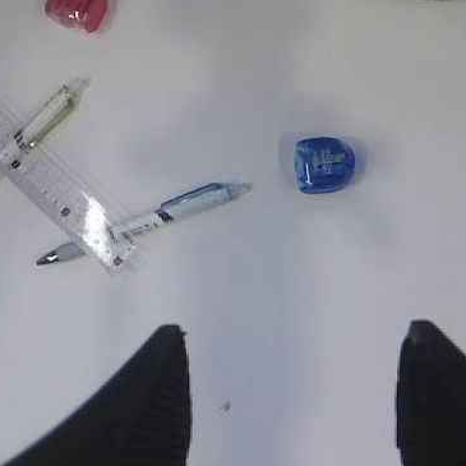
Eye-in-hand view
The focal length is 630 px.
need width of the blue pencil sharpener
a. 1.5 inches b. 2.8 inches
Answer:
a
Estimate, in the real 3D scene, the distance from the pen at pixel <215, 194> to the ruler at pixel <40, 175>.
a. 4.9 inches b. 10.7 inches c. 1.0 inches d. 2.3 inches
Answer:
a
